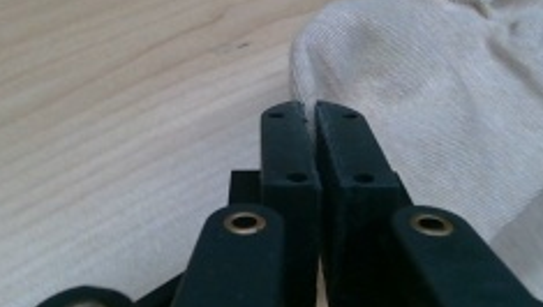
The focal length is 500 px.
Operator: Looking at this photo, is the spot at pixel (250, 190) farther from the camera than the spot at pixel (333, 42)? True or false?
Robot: False
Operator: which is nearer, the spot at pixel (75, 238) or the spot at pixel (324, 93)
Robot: The spot at pixel (324, 93)
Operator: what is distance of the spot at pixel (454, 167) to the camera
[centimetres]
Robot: Roughly 12 cm
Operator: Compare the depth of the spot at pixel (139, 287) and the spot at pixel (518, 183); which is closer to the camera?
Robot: The spot at pixel (518, 183)
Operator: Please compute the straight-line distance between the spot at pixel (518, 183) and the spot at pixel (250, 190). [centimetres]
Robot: Roughly 7 cm
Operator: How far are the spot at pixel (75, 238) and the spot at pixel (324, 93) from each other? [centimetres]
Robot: Roughly 10 cm
